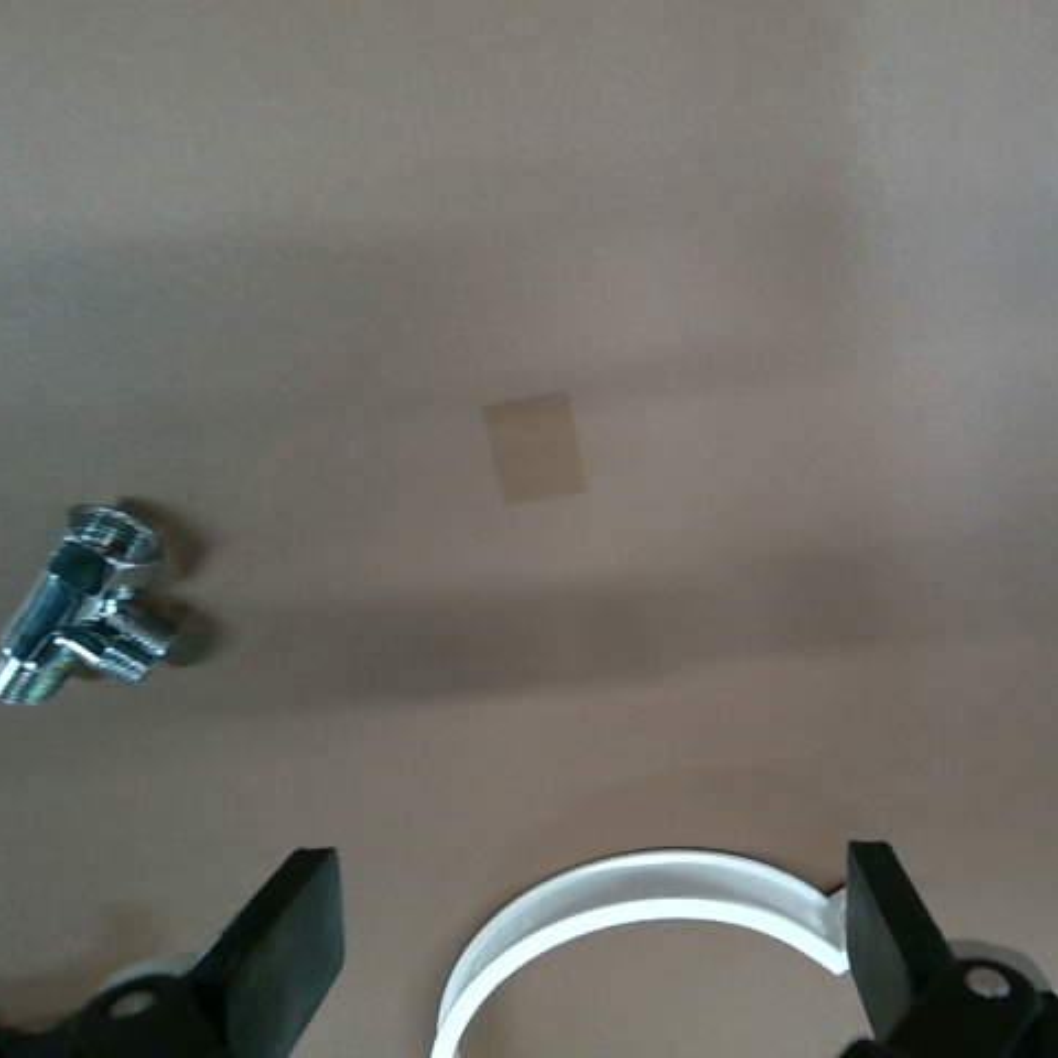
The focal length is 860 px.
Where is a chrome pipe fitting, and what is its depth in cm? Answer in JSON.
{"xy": [76, 602], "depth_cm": 22.7}
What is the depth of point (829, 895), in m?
0.30
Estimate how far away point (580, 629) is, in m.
0.27
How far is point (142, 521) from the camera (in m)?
0.24
